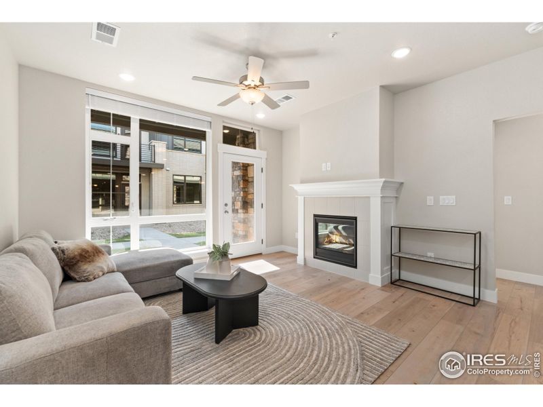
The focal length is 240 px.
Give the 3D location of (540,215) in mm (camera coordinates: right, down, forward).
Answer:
(3448, 152, 3082)

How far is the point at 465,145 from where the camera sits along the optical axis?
2.87 metres

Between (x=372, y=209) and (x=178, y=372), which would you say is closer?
(x=178, y=372)

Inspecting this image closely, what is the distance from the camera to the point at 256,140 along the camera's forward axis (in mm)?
5051

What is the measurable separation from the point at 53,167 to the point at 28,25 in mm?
1505

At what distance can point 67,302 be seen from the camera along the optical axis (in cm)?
175

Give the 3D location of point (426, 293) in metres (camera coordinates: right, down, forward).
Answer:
(1.88, 1.09, 2.92)

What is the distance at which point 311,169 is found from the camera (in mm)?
4145

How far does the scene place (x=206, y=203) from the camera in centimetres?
434

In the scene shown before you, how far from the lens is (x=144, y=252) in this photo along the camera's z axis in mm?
3088

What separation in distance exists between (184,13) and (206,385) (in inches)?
103

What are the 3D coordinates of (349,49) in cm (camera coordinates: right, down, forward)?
(78, -154, 240)

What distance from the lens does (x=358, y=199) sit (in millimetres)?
3445

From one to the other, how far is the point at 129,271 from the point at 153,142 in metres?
2.11

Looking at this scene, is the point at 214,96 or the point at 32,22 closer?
the point at 32,22

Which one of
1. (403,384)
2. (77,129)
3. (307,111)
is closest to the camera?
(403,384)

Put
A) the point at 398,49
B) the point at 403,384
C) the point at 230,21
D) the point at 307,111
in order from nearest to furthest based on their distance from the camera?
the point at 403,384
the point at 230,21
the point at 398,49
the point at 307,111

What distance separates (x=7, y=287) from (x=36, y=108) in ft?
9.31

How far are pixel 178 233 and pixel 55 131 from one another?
2.08 meters

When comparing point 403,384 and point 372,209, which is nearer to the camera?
point 403,384

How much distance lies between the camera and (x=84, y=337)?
1.00 m

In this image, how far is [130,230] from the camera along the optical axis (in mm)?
3592

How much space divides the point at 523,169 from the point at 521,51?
157 cm
